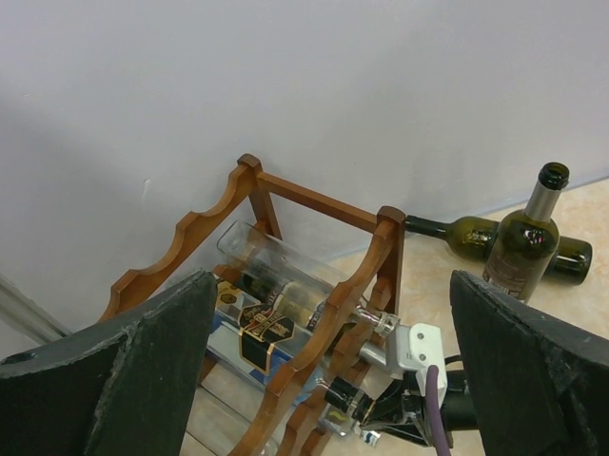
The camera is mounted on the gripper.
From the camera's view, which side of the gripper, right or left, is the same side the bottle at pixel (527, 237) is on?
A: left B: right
B
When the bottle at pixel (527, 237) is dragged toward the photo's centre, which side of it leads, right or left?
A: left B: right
A
